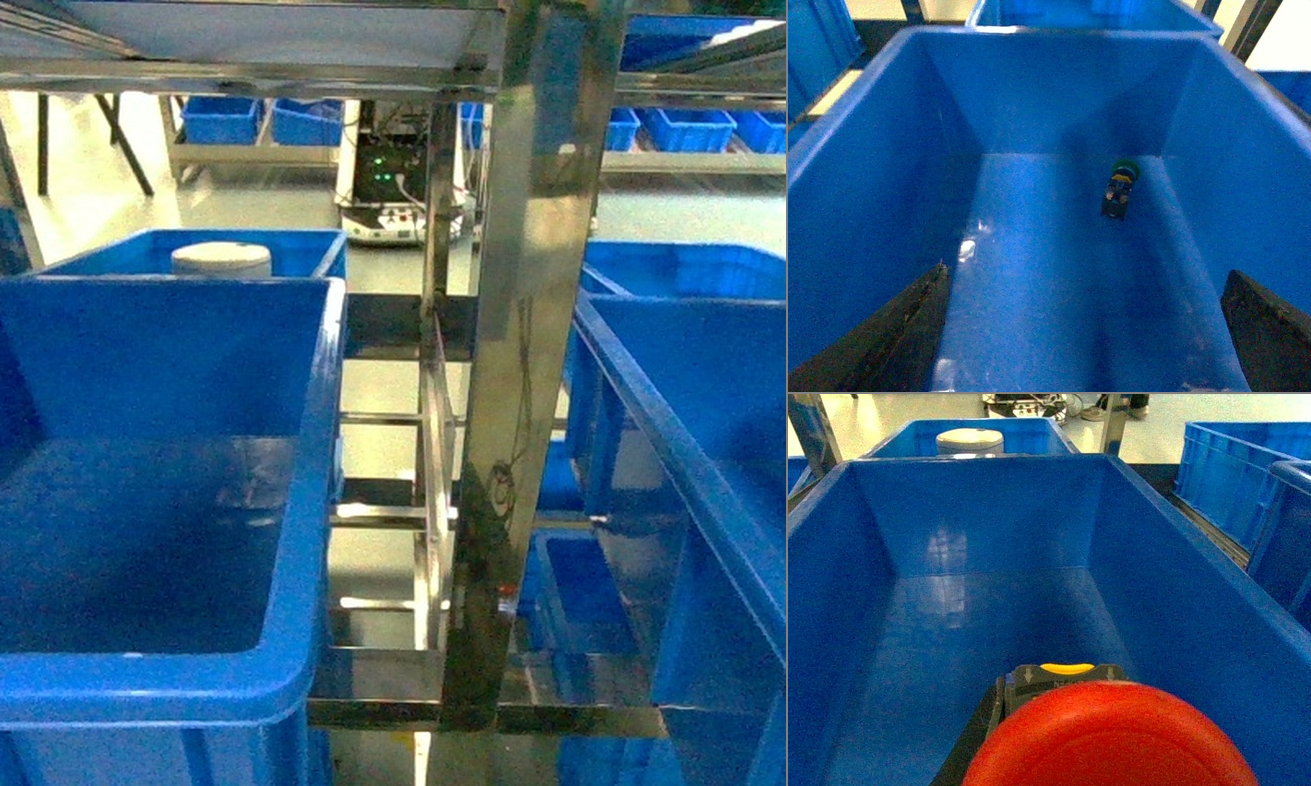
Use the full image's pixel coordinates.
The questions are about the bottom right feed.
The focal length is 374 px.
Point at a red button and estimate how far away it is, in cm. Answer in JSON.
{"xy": [1117, 765], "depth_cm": 5.9}
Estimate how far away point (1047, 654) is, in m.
0.443
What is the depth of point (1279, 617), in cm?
22.1
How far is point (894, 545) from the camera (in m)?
0.539
